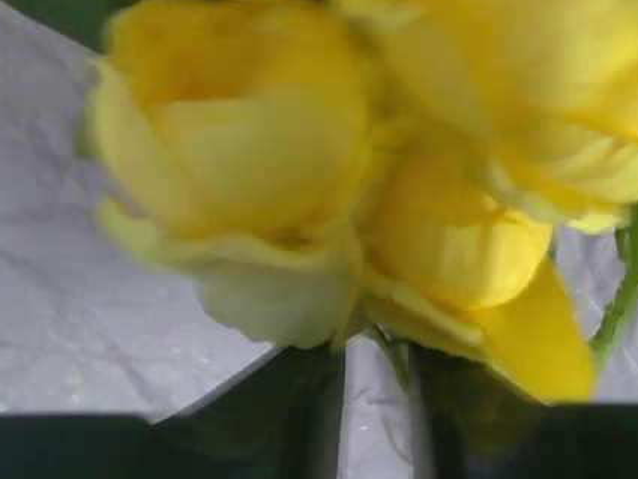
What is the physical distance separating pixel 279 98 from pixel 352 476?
16.2 centimetres

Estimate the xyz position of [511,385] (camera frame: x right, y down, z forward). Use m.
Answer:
(0.027, 0.021, 0.089)

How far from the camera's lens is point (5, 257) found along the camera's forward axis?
0.14 metres

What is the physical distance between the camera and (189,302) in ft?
0.53

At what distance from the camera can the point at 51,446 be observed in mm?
34

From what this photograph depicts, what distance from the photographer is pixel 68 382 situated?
16.4cm

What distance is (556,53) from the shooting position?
0.08 m

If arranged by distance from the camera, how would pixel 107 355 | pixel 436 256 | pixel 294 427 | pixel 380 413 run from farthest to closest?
pixel 380 413
pixel 107 355
pixel 436 256
pixel 294 427

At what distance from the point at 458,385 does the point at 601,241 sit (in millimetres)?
108

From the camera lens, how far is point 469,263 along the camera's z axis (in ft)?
0.31

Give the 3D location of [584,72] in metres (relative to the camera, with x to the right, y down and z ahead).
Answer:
(0.033, -0.021, 0.078)

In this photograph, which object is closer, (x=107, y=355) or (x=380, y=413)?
(x=107, y=355)

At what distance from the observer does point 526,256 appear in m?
0.10

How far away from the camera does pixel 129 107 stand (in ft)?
0.28

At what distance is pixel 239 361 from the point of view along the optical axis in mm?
175

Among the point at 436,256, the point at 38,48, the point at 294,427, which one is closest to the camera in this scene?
the point at 294,427

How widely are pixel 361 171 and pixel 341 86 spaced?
12mm

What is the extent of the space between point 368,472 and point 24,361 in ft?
0.37

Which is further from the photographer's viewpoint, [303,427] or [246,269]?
[246,269]

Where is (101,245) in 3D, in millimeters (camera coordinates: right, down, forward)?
(-47, 1, 147)

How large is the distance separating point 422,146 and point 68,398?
11.8 centimetres

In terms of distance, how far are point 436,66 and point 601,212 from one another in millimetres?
30
